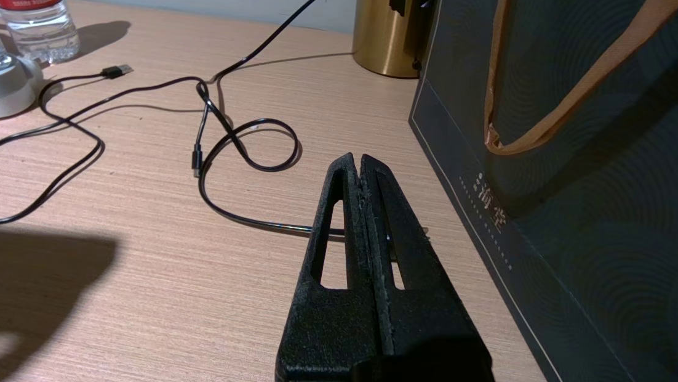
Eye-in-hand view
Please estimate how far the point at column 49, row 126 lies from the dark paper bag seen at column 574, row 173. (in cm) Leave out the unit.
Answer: 43.8
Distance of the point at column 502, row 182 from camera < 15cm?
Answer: no
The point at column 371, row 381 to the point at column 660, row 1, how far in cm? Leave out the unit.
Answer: 14.9
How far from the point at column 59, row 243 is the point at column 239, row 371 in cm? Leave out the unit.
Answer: 16.7
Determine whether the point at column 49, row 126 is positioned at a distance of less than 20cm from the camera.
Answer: no
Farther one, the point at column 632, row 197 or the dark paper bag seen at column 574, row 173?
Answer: dark paper bag seen at column 574, row 173
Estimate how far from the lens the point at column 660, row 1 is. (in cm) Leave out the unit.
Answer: 12.9
